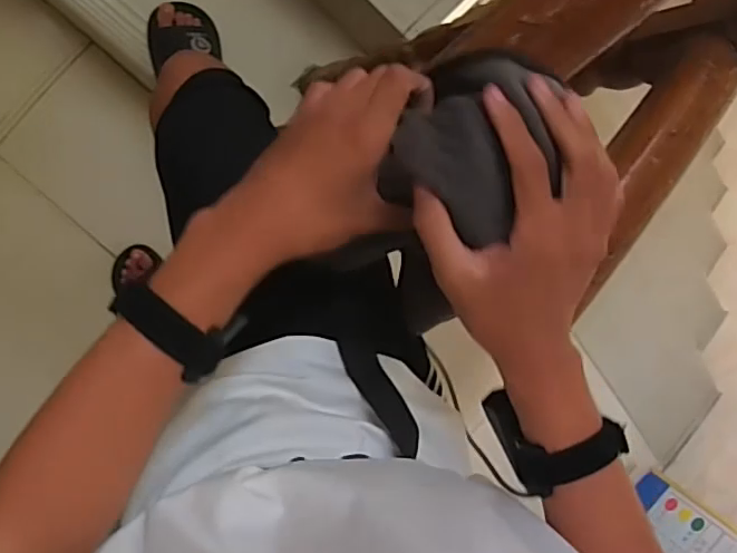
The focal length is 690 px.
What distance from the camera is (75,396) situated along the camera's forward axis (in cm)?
33.4

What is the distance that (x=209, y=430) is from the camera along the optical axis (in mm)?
447

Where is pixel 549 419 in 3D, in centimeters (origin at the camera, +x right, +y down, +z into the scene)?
(10.6, 7.9, 38.3)

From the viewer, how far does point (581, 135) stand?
35.2cm

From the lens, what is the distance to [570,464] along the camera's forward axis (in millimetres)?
393

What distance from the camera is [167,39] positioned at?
1009mm

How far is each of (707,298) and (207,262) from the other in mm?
1789

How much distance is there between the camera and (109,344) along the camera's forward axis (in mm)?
351

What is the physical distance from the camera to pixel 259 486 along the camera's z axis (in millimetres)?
370

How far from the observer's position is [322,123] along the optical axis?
1.280 feet

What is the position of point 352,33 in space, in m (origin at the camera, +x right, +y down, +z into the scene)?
(-0.013, -0.375, 1.014)

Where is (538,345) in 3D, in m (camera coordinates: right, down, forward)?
(0.095, 0.036, 0.373)

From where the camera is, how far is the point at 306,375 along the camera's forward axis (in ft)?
1.613
